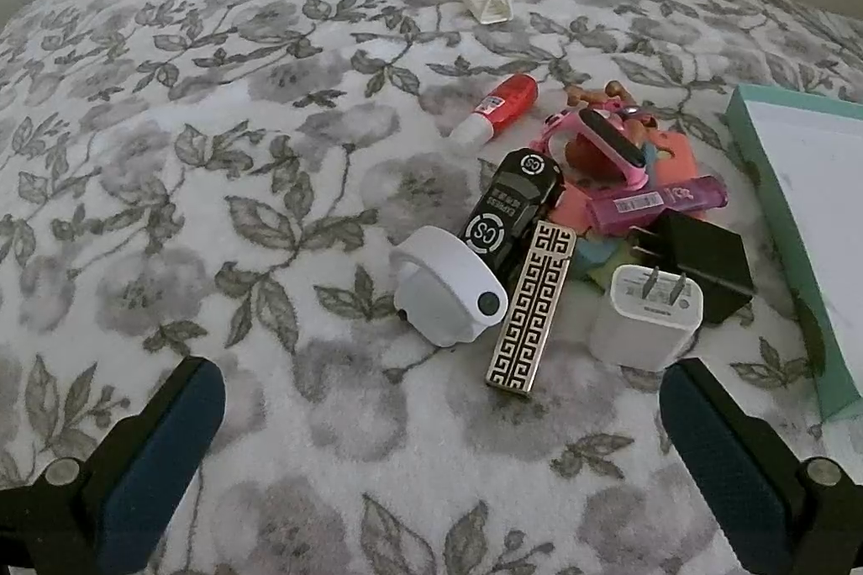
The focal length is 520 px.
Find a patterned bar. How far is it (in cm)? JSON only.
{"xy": [529, 304], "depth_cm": 22.3}
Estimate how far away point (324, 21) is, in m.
0.42
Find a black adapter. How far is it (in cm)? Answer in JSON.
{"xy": [707, 264], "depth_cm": 21.8}
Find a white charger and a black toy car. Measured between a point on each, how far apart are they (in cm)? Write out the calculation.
White charger: at (643, 319), depth: about 19.6 cm
Black toy car: at (513, 204), depth: about 23.9 cm
Difference in the image plane: about 6.7 cm
Depth difference = 23.9 - 19.6 = 4.3 cm
Straight-line distance = sqrt(difference in the image plane^2 + depth difference^2) = sqrt(6.7^2 + 4.3^2) = 8.0 cm
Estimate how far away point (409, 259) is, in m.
0.22
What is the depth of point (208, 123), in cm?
34.1
